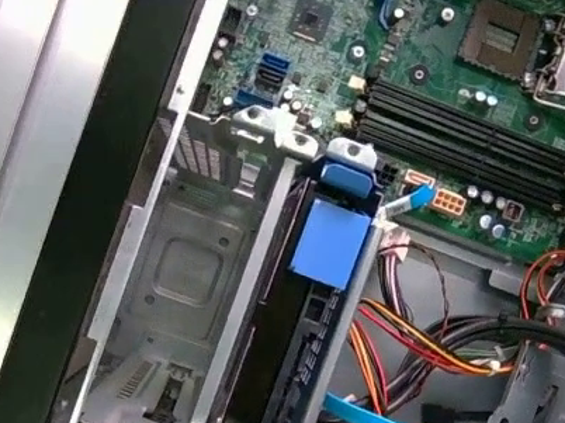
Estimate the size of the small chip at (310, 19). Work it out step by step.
Physical span ≈ 2.3 cm
Endpoints: (304, 38), (317, 0)
Span in the image = √((317 - 304)² + (38 - 0)²) = 40 px
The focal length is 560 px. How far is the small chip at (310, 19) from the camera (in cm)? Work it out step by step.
Depth = focal length · physical span / span in the image = 560 · 2.3 / 40 = 32.2 cm
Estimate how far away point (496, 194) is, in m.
0.33
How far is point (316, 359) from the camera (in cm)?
20.4
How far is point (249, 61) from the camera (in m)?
0.33
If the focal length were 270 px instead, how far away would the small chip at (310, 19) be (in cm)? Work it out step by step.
Depth = focal length · physical span / span in the image = 270 · 2.3 / 40 = 15.5 cm
